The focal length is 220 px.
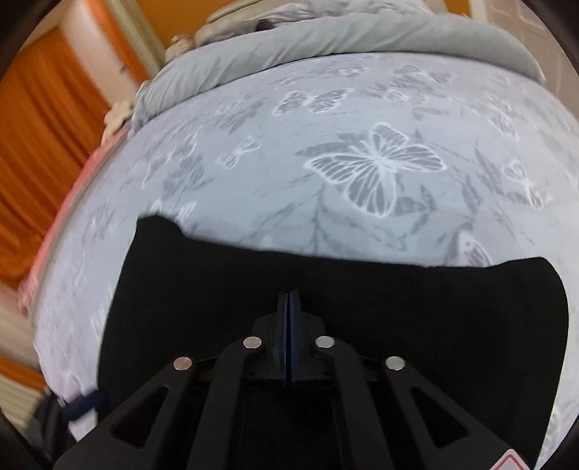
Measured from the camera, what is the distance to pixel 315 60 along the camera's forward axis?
498mm

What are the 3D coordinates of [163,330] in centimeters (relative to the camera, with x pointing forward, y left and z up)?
(14.0, 9.5, -6.6)

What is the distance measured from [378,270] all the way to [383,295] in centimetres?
1.8

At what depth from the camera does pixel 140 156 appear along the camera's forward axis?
0.496 meters

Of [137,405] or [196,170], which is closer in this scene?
[137,405]

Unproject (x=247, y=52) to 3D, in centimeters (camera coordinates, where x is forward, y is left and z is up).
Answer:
(56.5, 15.3, 66.8)

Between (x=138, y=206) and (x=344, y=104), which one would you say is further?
(x=138, y=206)

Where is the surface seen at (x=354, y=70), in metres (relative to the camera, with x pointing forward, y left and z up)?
(0.370, -0.138, 0.380)

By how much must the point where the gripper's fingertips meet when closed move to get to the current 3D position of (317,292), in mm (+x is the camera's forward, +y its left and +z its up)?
(10, -16, 6)

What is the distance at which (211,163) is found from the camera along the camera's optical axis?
30.0 cm

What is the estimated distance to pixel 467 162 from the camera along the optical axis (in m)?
0.164

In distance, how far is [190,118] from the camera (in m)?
0.506

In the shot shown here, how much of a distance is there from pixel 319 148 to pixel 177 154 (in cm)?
30.3

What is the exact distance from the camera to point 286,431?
3.76 inches

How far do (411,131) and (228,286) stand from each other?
250 millimetres

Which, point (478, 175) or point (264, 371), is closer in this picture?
point (264, 371)

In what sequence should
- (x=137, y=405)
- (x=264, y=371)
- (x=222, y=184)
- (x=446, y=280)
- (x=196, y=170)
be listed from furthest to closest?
(x=196, y=170) > (x=222, y=184) > (x=446, y=280) > (x=264, y=371) > (x=137, y=405)

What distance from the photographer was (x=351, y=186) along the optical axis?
192mm

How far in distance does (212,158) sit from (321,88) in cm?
23.8

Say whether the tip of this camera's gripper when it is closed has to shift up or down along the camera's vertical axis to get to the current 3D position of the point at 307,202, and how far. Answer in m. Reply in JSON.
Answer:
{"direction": "up", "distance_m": 0.073}

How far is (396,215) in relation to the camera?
0.162 metres

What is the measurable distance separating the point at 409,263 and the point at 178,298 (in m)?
0.169

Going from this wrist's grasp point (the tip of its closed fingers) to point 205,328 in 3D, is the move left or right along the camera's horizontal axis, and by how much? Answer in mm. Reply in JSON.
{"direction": "left", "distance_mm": 60}

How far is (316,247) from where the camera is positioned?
0.558ft

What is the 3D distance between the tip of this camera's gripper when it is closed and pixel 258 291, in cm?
3.0

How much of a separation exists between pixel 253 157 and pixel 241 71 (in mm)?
620

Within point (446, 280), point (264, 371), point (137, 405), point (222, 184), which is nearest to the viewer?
point (137, 405)
